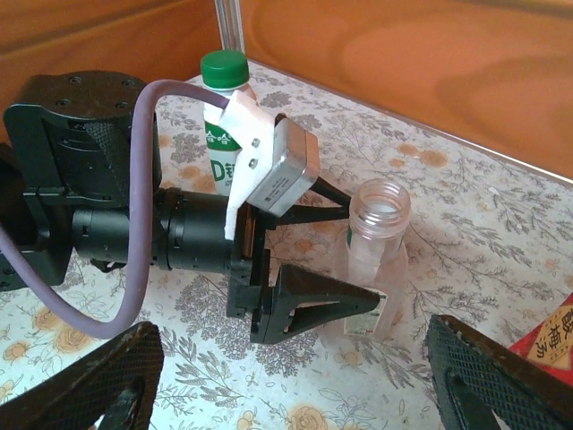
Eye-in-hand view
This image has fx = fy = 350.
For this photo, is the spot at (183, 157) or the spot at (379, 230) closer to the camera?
Comparing how far the spot at (183, 157) and the spot at (379, 230) are from the camera, the nearer is the spot at (379, 230).

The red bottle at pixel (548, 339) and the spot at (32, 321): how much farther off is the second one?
Behind the red bottle at pixel (548, 339), at a greater camera distance, sits the spot at (32, 321), by 4.8 in.

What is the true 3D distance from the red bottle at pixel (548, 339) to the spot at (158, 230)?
Measured in 3D, the distance from the red bottle at pixel (548, 339) to the spot at (158, 230) is 10.6 in.

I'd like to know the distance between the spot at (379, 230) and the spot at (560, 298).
Going straight from the spot at (379, 230) to the spot at (560, 298) covers 10.1 in.

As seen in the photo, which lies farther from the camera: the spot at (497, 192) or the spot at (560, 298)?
Out of the spot at (497, 192) and the spot at (560, 298), the one further from the camera is the spot at (497, 192).

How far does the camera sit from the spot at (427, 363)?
The camera is separated from the spot at (427, 363) by 12.2 in.

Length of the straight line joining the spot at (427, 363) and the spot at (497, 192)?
The vector from the spot at (427, 363) to the spot at (497, 192) has a length of 10.6 in.

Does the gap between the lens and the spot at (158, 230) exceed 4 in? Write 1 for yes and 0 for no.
1

